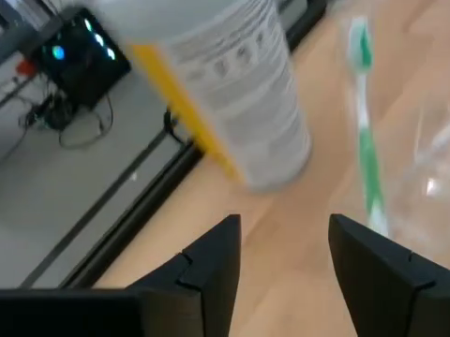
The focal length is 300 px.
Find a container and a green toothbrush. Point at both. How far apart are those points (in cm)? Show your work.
Container: pixel (206, 46), depth ~ 17.2 cm
Green toothbrush: pixel (360, 42), depth ~ 17.0 cm
Gap across the image ~ 8.7 cm
Depth gap = 17.2 - 17.0 = 0.2 cm
Straight-line distance = sqrt(gap across the image**2 + depth gap**2) = sqrt(8.7**2 + 0.2**2) = 8.7 cm
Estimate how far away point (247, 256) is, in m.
0.28
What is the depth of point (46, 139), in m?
2.09
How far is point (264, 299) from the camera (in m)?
0.26
